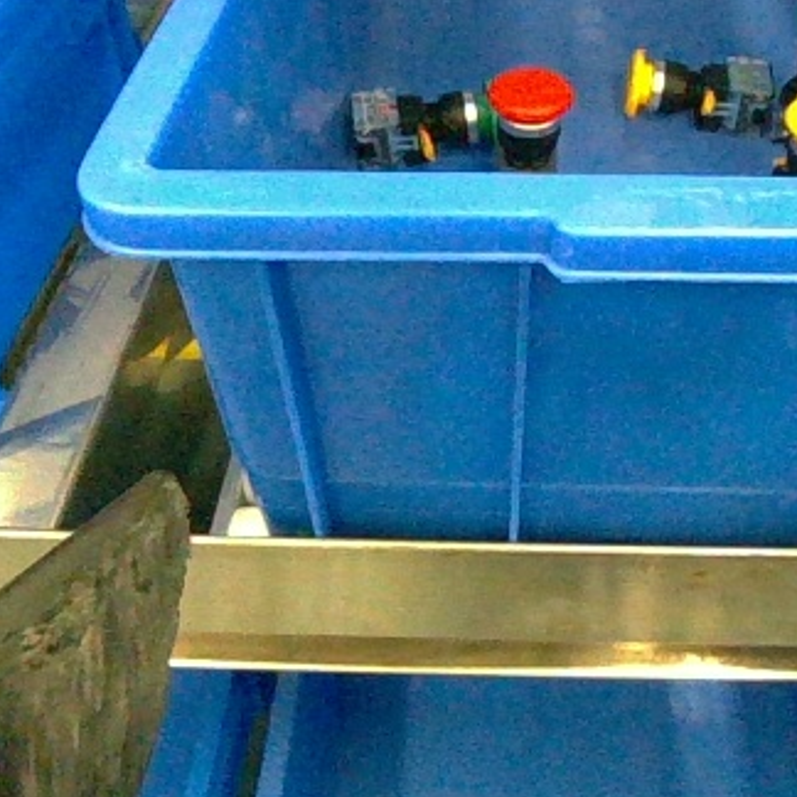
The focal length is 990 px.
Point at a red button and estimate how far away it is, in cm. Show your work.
Location: (532, 97)
Edges: (488, 97), (574, 97)
Span in pixels = 574 - 488 = 86 px
True span: about 4.2 cm
Depth = focal length * true span / span in pixels = 990 * 4.2 / 86 = 48.3 cm
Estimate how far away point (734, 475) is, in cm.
31.1
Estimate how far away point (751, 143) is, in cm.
53.6
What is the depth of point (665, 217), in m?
0.225
